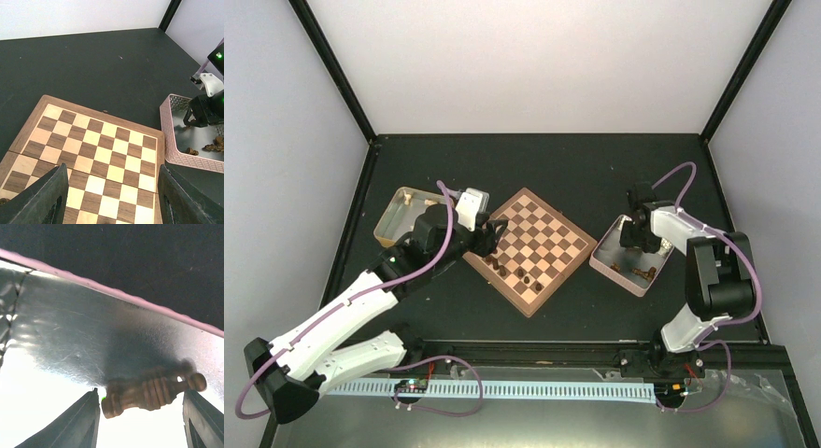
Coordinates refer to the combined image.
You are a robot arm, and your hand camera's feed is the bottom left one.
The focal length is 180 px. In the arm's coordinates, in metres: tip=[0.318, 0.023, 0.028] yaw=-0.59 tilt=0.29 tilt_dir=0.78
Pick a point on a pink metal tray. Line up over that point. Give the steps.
Pink metal tray: pixel (129, 301)
Where the gripper would land: (141, 399)
Error right in the picture ≈ -0.006 m
Error up in the picture ≈ 0.050 m
Picture right, in the arm's axes = (cos(yaw), sin(yaw)) = (cos(-0.59), sin(-0.59)) = (0.831, -0.556)
Picture up, in the arm's axes = (-sin(yaw), cos(yaw)) = (0.556, 0.831)
Move = error right × picture right + error up × picture up = -0.006 × (0.831, -0.556) + 0.050 × (0.556, 0.831) = (0.023, 0.045) m
Goal = tip + move = (0.318, 0.023) + (0.023, 0.045) = (0.341, 0.068) m
Distance to move = √(0.023² + 0.045²) = 0.051 m
Lined up already (within 0.02 m)? 0.051 ≥ 0.02, so no
